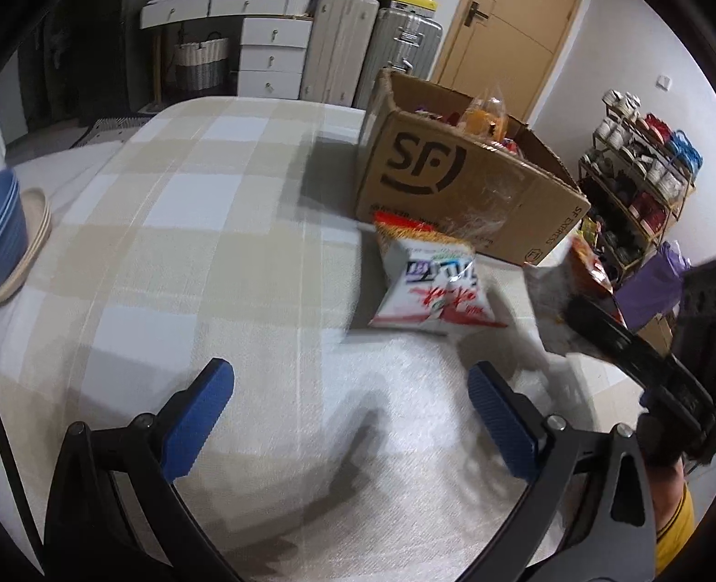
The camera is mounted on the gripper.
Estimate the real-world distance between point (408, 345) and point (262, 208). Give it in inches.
It's about 6.6 inches.
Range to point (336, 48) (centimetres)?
Depth: 128.6 centimetres.
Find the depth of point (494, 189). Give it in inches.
Depth: 7.8 inches.
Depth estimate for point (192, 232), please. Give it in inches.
Maybe 7.8 inches.
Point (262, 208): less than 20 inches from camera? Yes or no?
yes
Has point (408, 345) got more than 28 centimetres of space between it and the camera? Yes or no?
no
